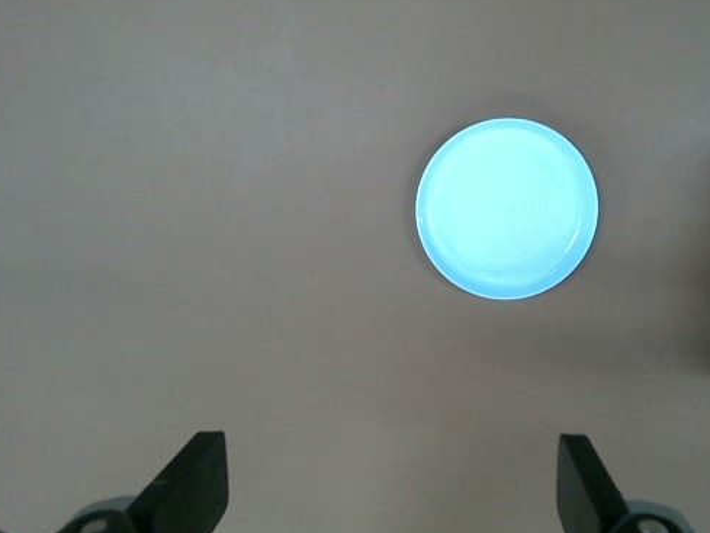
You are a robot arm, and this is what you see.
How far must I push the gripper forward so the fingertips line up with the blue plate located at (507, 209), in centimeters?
43.2 centimeters

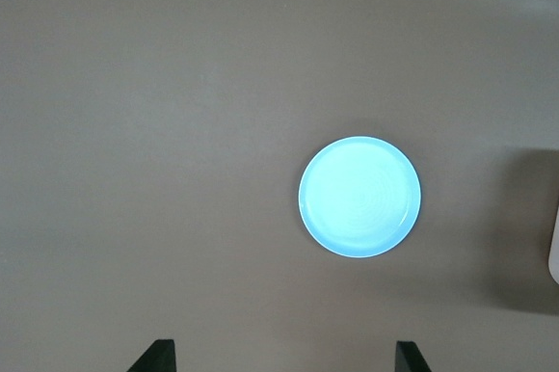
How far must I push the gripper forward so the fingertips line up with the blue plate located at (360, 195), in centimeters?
42.6 centimeters

